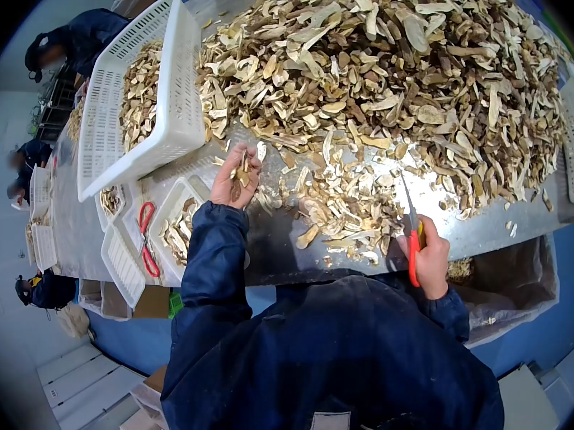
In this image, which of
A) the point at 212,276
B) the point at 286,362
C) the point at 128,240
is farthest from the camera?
the point at 128,240

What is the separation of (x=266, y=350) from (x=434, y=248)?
0.277 m

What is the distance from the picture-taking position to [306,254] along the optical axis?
427 mm

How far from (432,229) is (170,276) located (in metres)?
0.607

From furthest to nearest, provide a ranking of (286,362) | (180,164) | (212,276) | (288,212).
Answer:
(180,164) > (288,212) > (212,276) > (286,362)

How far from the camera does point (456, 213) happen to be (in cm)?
33.4

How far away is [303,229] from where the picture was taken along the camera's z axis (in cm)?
42.1

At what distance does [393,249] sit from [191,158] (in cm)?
49.0

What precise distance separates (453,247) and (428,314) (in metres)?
0.146

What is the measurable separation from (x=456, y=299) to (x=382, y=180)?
0.825ft

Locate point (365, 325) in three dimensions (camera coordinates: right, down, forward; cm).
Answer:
(8.5, 11.9, 20.7)

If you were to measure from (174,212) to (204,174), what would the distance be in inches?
5.15

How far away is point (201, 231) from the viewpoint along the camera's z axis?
0.353 metres

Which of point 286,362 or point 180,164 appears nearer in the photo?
point 286,362

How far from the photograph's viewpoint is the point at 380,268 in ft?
1.253

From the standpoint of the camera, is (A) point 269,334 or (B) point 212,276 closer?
(A) point 269,334

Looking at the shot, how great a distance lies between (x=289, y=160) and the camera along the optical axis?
41.6 centimetres

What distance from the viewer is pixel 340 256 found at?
0.404m

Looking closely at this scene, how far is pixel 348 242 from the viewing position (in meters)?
0.395

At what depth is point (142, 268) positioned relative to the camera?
1.857 ft

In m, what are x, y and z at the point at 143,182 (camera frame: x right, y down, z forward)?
(-0.426, -0.101, 0.552)

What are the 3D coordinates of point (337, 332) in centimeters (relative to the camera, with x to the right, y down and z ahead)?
(5.3, 12.2, 20.4)

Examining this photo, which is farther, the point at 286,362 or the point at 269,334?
the point at 269,334
